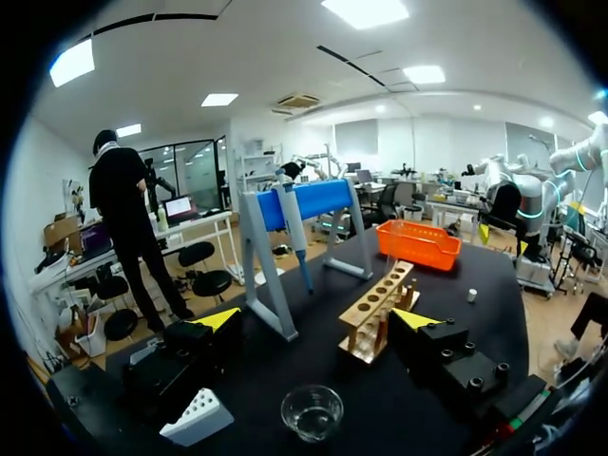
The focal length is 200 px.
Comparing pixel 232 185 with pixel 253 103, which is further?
pixel 232 185

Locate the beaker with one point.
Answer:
(313,411)

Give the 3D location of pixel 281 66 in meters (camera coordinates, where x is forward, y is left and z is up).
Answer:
(2.049, 0.447, 2.404)

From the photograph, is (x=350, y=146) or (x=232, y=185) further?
(x=350, y=146)

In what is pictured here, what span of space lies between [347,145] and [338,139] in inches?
15.92

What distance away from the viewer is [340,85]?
280.9cm

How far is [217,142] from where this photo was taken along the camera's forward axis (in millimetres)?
4943

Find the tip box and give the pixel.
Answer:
(198,418)

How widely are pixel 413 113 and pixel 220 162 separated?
5459 mm

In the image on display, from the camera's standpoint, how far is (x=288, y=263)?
7.640 ft

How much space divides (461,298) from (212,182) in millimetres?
6159

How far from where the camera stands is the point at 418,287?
0.47 meters

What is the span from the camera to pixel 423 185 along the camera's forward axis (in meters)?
3.71

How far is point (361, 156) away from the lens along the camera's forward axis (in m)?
5.57

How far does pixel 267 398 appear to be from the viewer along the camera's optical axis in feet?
0.76

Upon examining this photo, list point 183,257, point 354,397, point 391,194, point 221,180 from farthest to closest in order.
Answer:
point 221,180
point 391,194
point 183,257
point 354,397

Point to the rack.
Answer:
(380, 308)

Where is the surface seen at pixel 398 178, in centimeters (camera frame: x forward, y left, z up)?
(413.6, -191.9, 135.1)

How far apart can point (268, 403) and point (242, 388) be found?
0.05 metres

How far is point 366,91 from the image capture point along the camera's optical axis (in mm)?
3087
